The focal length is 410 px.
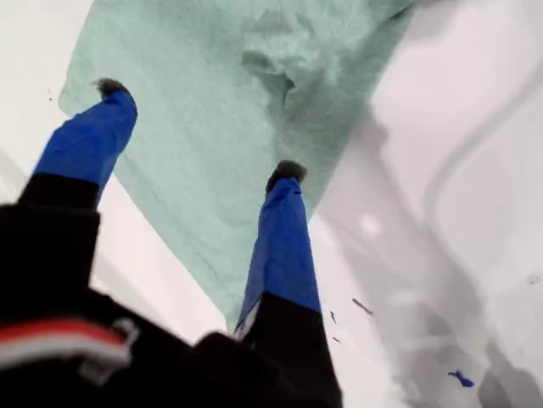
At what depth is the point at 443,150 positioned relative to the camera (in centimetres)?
22.6

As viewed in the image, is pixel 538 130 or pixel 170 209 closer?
pixel 538 130

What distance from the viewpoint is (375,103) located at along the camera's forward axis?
9.17 inches

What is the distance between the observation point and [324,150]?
254 mm

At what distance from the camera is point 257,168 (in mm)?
281

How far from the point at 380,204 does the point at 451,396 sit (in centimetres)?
13.3

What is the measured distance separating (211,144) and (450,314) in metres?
0.187

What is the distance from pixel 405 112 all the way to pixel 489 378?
0.168m

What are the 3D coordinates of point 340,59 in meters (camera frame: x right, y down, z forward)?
(0.039, -0.080, 0.230)

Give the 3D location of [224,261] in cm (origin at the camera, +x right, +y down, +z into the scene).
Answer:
(-3.5, 4.4, 32.2)

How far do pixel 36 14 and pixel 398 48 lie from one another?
303mm

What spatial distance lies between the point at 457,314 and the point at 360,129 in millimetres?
125

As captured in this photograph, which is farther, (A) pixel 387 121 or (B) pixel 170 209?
(B) pixel 170 209

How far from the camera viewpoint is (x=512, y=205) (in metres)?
0.219

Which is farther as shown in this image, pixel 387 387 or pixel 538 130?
pixel 387 387

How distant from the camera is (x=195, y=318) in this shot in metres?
0.364

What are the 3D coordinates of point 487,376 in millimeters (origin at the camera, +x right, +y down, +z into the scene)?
(132, 104, 254)

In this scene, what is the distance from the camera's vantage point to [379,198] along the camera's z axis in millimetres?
249

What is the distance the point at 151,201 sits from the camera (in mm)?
336

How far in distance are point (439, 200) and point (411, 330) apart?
88 millimetres

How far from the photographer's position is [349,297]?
278 millimetres
